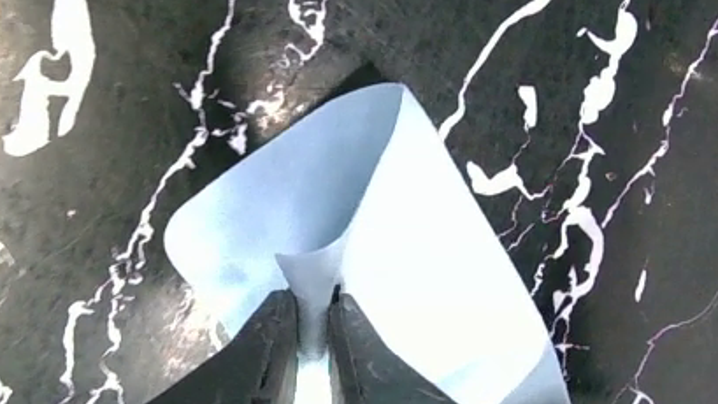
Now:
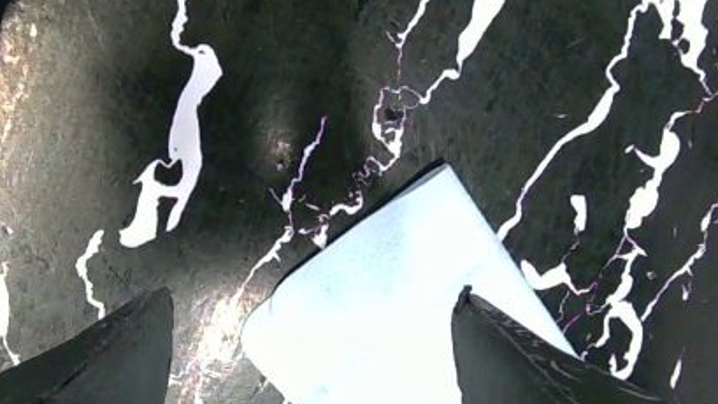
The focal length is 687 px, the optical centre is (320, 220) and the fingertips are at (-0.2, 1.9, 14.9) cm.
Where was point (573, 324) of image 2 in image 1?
[527, 233]
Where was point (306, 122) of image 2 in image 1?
[212, 3]
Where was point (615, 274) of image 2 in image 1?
[571, 176]
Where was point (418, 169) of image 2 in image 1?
[347, 60]
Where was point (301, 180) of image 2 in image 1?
[211, 72]
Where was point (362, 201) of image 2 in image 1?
[283, 96]
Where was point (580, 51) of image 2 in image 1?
out of view
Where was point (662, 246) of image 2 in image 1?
[622, 144]
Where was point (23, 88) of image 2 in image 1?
out of view
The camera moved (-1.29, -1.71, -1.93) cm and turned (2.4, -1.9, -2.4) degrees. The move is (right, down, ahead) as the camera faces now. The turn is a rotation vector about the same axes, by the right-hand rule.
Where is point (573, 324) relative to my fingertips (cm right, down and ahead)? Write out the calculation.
Match in image 1: (527, 233)
Lens distortion: small
With the camera's turn undone = (527, 233) rotated by (-2.4, 1.9, 2.4) degrees = (551, 271)
Parallax in y = 271 - 324 = -53 px
Pixels from centre = 271 - 220 = 51 px
Depth = (focal length * move down - pixels from centre * move ahead) / parallax = (687 * (-1.71) - 51 * (-1.93)) / (-53) = (-1174.77 - (-98.43)) / (-53) = -1076.34 / (-53) = 20.3 cm
Right of the camera = (x - centre x) * depth / focal length = (573 - 320) * 20.3 / 687 = 7.5 cm
Down from the camera = (y - centre y) * depth / focal length = (324 - 220) * 20.3 / 687 = 3.1 cm
Offset = (right, down, depth) - fingertips = (7.5, 3.1, 20.3) - (-0.2, 1.9, 14.9) = (7.7, 1.2, 5.4) cm
Between the fingers? no
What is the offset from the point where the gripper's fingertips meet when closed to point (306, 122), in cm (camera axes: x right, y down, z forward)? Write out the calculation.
Match in image 1: (212, 3)
Lens distortion: small
With the camera's turn undone = (212, 3) rotated by (-2.4, 1.9, 2.4) degrees = (245, 31)
Parallax in y = 31 - 122 = -91 px
Pixels from centre = 31 - 220 = -189 px
Depth = (focal length * move down - pixels from centre * move ahead) / parallax = (687 * (-1.71) - (-189) * (-1.93)) / (-91) = (-1174.77 - 364.77) / (-91) = -1539.54 / (-91) = 16.9 cm
Right of the camera = (x - centre x) * depth / focal length = (306 - 320) * 16.9 / 687 = -0.3 cm
Down from the camera = (y - centre y) * depth / focal length = (122 - 220) * 16.9 / 687 = -2.4 cm
Offset = (right, down, depth) - fingertips = (-0.3, -2.4, 16.9) - (-0.2, 1.9, 14.9) = (-0.1, -4.3, 2.0) cm
Between the fingers? no
